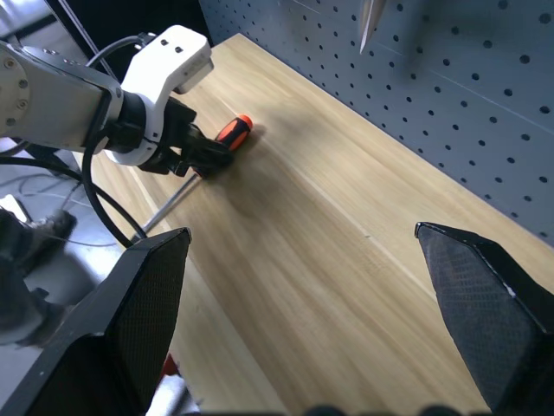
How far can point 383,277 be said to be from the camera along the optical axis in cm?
28.2

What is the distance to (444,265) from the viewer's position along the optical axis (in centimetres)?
8.9

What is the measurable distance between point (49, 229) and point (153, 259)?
4.230ft

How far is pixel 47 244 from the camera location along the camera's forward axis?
114.2 centimetres

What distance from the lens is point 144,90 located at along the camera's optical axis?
0.270 metres

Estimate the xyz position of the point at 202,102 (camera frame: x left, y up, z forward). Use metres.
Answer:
(0.092, 0.139, 0.447)

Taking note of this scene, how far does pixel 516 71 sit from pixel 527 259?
0.487 feet

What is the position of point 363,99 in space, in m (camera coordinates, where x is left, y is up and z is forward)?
(-0.095, 0.115, 0.359)

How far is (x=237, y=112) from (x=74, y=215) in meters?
1.048

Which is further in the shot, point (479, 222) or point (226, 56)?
point (226, 56)

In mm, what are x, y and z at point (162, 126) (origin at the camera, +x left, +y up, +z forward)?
(90, 67, 276)

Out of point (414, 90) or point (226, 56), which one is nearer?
point (414, 90)

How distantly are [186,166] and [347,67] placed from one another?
0.630 ft

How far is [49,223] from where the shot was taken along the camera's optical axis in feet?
3.775

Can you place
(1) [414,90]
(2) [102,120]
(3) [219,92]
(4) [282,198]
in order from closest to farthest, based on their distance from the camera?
(2) [102,120] → (1) [414,90] → (4) [282,198] → (3) [219,92]

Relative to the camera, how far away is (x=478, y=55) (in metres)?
0.221

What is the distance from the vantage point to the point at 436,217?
0.985ft

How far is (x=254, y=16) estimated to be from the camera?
44.8cm

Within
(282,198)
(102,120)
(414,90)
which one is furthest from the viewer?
(282,198)

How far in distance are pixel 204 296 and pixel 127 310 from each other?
0.811 ft

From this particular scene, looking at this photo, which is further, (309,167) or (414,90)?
(309,167)

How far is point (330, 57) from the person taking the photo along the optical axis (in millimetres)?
363

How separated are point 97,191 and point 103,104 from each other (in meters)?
0.107
